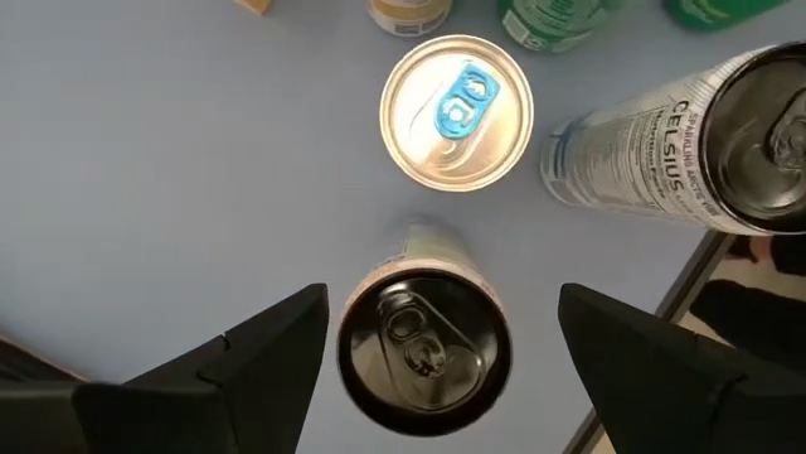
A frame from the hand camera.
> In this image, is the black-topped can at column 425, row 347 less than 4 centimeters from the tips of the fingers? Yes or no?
Yes.
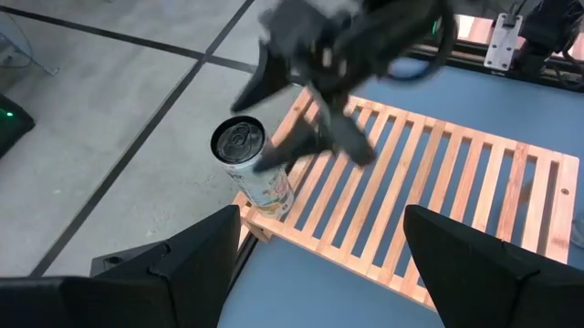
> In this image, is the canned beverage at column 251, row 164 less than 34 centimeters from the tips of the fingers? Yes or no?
Yes.
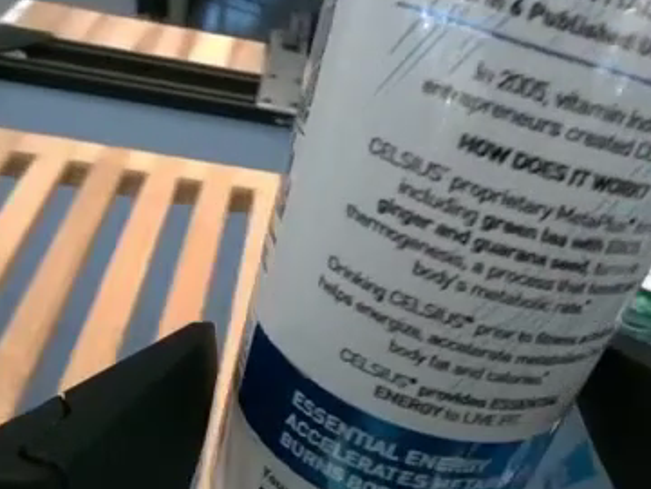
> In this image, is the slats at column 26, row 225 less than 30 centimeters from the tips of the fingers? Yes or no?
Yes.
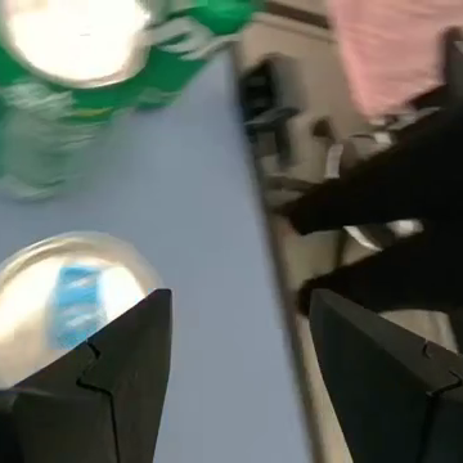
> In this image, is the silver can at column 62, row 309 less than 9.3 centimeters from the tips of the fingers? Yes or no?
Yes.
